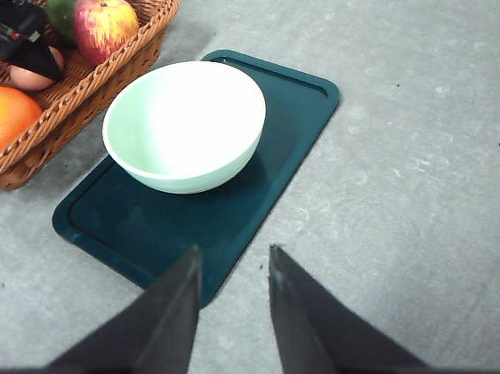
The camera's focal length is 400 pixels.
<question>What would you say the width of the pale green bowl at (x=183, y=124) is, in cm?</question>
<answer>12.6 centimeters</answer>
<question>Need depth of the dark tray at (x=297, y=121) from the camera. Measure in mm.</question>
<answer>392 millimeters</answer>
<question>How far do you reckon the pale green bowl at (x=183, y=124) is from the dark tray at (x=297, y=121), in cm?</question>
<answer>11.1 centimeters</answer>
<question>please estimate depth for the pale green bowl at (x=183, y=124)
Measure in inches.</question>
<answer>14.6 inches</answer>
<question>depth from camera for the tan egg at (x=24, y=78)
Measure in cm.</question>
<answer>41.9 centimeters</answer>
